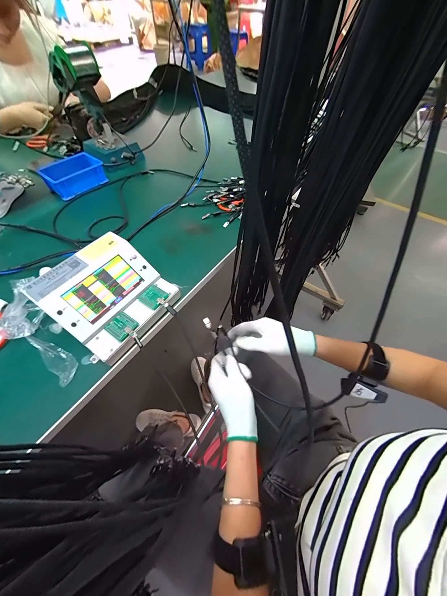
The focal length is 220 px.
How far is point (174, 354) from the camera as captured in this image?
1.14 meters

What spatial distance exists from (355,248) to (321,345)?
204.8cm

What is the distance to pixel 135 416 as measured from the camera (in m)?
0.91

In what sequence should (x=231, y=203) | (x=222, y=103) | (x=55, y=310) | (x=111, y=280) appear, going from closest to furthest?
(x=55, y=310), (x=111, y=280), (x=231, y=203), (x=222, y=103)

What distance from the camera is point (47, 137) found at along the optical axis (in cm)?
77.0

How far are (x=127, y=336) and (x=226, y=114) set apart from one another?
1114mm

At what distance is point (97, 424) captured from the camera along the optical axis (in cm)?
78.3

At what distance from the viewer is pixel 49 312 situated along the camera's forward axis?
32.5 cm

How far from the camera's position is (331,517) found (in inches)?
9.79

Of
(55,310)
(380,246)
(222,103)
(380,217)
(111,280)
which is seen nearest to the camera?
(55,310)

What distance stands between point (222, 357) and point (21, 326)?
338mm

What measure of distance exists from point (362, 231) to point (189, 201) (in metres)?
1.91

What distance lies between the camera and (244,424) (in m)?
0.32

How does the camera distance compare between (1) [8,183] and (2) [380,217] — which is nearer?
(1) [8,183]

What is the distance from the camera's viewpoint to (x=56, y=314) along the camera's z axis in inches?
12.90

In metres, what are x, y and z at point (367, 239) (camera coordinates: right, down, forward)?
(1.302, -0.526, 1.992)

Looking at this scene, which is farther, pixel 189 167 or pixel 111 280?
pixel 189 167

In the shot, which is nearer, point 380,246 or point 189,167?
point 189,167

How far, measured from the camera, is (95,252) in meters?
0.38

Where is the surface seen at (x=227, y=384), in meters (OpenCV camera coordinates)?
(0.007, 0.144, 0.367)

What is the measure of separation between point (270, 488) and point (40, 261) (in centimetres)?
61.5

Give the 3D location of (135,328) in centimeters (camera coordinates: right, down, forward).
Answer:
(-14.3, 5.0, 35.8)

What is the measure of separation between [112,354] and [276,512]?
13.25 inches
